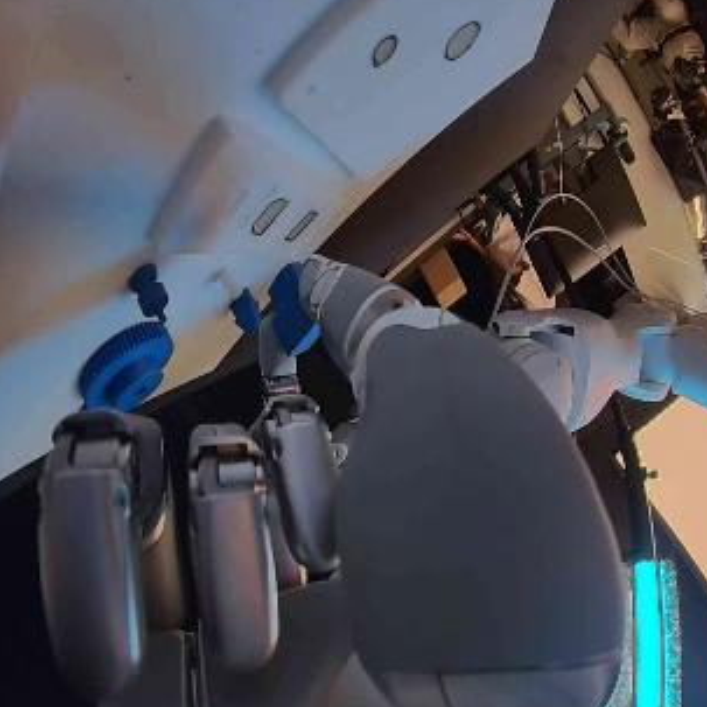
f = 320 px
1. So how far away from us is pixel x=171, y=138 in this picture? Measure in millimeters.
Approximately 84 millimeters
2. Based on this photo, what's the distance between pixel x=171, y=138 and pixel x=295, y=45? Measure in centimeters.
Approximately 4.7 centimeters
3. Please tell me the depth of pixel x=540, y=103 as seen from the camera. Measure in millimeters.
Approximately 303 millimeters
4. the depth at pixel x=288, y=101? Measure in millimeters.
Approximately 97 millimeters
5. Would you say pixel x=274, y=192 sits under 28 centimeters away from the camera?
Yep
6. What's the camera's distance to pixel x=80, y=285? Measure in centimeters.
Approximately 9.6 centimeters
